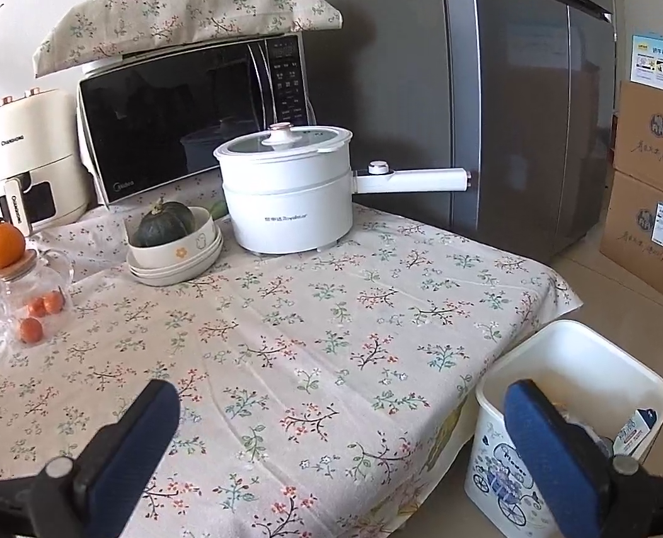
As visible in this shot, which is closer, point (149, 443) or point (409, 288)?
point (149, 443)

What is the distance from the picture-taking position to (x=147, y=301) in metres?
0.563

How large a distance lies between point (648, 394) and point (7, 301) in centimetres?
94.2

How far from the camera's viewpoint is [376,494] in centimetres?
30.7

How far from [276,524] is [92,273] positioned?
640 mm

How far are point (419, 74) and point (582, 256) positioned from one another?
0.845 metres

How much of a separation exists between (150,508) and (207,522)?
59 mm

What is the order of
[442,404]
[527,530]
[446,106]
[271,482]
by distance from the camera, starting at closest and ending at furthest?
[271,482] < [442,404] < [527,530] < [446,106]

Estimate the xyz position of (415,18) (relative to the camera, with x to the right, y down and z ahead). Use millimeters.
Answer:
(162, -498, 640)

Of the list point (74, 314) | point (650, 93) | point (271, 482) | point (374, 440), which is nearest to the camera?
point (271, 482)

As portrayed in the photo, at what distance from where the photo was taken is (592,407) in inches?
18.40

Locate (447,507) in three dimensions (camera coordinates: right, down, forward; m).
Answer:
(0.185, 0.386, 0.521)

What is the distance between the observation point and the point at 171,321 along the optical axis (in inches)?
20.32

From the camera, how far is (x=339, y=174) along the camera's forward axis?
1.989ft

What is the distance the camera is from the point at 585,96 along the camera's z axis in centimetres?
84.4

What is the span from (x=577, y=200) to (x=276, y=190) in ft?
3.113

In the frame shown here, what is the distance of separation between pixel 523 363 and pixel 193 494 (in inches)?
17.22

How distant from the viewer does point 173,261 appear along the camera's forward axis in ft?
1.859

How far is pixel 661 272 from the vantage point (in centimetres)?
86.6

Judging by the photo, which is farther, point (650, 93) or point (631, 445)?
point (650, 93)

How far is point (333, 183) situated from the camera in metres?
0.600

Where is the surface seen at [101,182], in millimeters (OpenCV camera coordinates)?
(-420, -159, 607)

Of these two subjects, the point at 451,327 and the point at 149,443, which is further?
the point at 451,327
